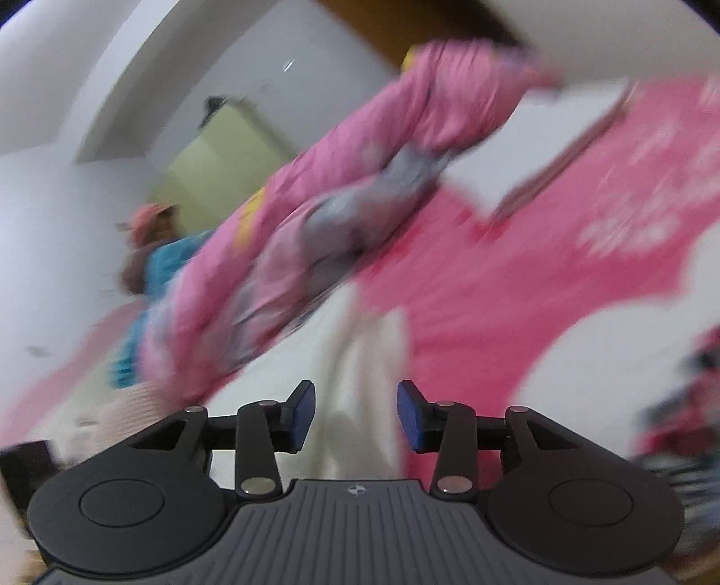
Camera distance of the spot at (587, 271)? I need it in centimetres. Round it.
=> 17 cm
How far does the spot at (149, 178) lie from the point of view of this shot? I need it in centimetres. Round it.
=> 249 cm
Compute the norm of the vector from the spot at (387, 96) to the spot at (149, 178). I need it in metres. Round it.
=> 2.80 m
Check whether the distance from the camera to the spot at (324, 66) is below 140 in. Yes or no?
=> yes
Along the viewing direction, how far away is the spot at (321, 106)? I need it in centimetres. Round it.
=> 230 cm
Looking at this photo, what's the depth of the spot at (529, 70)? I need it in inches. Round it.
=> 19 in
